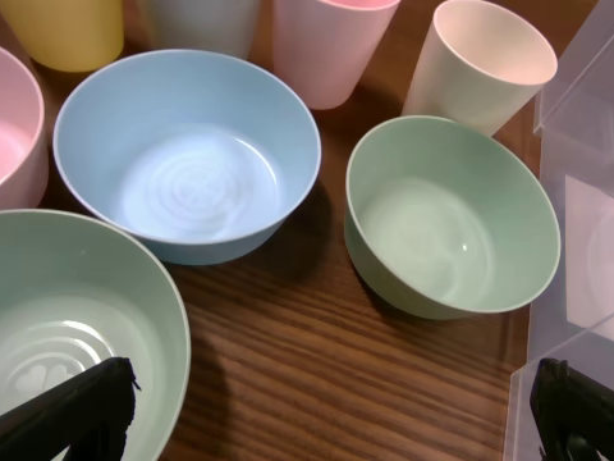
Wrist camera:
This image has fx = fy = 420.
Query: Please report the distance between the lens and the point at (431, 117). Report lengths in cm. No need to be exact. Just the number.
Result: 24
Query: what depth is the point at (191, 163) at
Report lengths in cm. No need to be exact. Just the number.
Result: 25
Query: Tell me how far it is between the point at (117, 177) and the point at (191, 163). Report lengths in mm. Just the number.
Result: 40
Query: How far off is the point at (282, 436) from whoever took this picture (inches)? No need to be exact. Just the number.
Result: 7
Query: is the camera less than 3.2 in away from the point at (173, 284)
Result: Nope.
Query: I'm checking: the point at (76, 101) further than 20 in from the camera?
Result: Nope.
